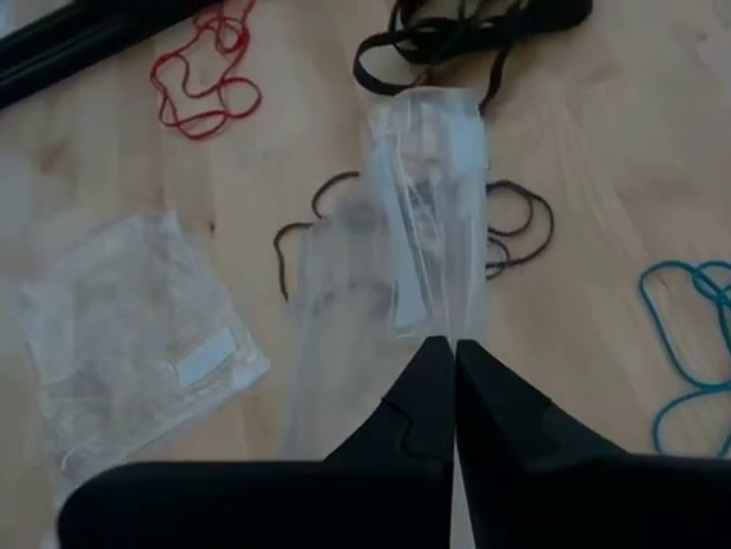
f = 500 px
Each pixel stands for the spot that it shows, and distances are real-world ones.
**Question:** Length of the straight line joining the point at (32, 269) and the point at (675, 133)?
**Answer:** About 48.7 centimeters

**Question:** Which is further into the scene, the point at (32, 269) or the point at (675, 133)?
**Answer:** The point at (32, 269)

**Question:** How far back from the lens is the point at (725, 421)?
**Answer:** About 22.5 centimeters

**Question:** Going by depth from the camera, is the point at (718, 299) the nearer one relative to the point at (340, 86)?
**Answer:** Yes

